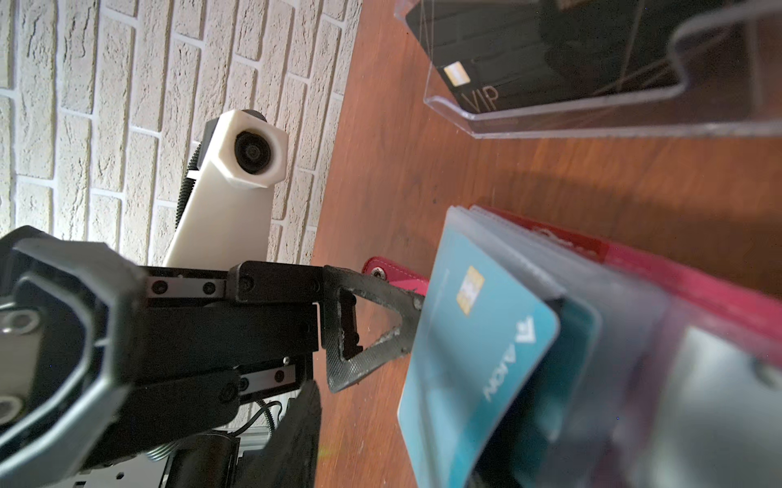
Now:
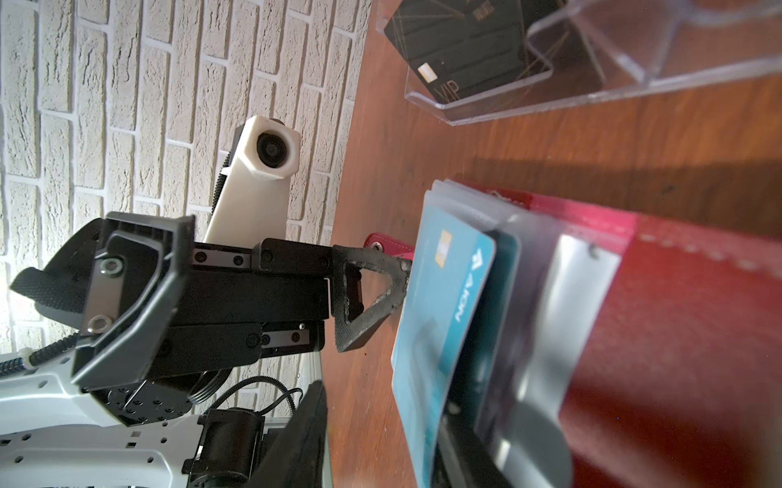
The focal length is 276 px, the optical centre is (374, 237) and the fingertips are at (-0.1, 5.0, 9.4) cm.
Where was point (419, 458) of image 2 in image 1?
out of view
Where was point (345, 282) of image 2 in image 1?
[339, 310]
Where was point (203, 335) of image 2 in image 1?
[164, 395]
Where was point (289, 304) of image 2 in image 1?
[272, 339]
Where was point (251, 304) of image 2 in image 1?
[226, 344]
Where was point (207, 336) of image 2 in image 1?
[168, 396]
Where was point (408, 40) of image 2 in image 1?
[435, 29]
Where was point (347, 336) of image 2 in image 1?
[342, 376]
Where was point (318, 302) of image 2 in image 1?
[306, 332]
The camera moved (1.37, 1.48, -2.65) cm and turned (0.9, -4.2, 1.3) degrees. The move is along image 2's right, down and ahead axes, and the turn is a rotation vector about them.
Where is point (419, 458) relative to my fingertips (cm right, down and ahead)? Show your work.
Same point in image 1: out of view, so can't triangulate
Depth by eye ≈ 8.4 cm
Right of the camera ≈ 1.4 cm
Down from the camera ≈ 6.3 cm
From the fingertips = (right, down, depth) - fingertips = (1.4, 6.3, 8.4) - (-0.1, 5.0, 9.4) = (1.5, 1.3, -1.0) cm
Is that point where the fingertips would close? yes
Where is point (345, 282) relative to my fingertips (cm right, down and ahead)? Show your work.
Same point in image 1: (339, 310)
Lens distortion: small
With the camera's turn undone = (339, 310) rotated by (-0.9, 4.2, -1.3) degrees = (361, 315)
Shift in y = 315 - 282 = 33 px
Pixels from centre = 315 - 237 = 78 px
Depth = (focal length × move down - pixels from centre × move ahead) / shift = (276 × 1.48 - 78 × (-2.65)) / 33 = (408.48 - (-206.7)) / 33 = 615.18 / 33 = 18.6 cm
Right of the camera ≈ -2.0 cm
Down from the camera ≈ 2.8 cm
From the fingertips = (right, down, depth) - fingertips = (-2.0, 2.8, 18.6) - (-0.1, 5.0, 9.4) = (-1.9, -2.2, 9.2) cm
Is that point where the fingertips would close? no
